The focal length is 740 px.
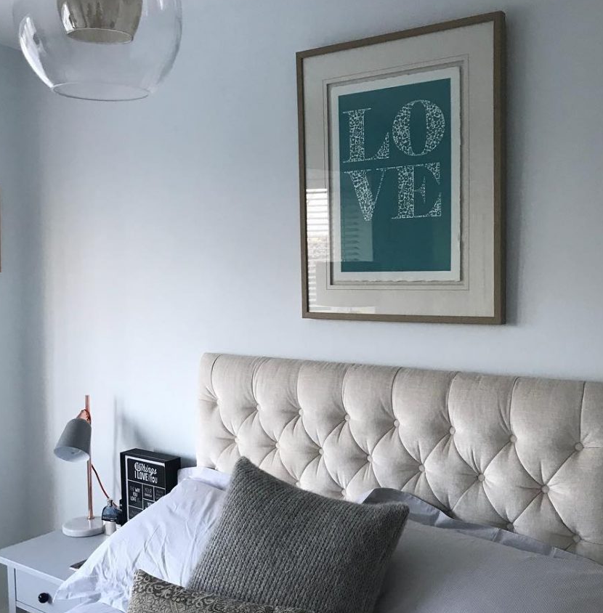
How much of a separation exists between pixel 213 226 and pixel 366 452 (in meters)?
0.98

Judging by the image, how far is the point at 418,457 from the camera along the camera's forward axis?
6.86 ft

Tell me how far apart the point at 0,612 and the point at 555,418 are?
100 inches

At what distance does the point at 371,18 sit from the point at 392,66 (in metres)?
0.19

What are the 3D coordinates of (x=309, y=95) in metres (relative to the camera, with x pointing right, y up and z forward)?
(0.02, 0.67, 2.36)

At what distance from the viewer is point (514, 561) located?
167 centimetres

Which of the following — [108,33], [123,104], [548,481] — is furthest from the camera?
[123,104]

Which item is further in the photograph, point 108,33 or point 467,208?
point 467,208

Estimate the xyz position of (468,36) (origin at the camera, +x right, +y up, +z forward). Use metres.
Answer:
(0.46, 0.74, 2.05)

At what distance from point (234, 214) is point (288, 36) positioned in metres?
0.61

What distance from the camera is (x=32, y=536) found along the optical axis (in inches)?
130

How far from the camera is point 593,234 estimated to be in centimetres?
192

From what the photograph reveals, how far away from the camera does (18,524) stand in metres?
3.31

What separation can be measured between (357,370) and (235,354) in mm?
539

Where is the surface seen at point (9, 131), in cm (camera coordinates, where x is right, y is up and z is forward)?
(-124, 75, 320)

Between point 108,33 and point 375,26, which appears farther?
point 375,26

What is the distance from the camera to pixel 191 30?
2678 millimetres

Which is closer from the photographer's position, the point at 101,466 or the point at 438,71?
the point at 438,71

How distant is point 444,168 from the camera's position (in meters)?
2.11

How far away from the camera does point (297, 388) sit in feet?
7.63

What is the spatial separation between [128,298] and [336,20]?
130cm

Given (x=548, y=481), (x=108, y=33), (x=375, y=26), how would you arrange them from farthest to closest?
(x=375, y=26)
(x=548, y=481)
(x=108, y=33)

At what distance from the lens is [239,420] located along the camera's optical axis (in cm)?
246
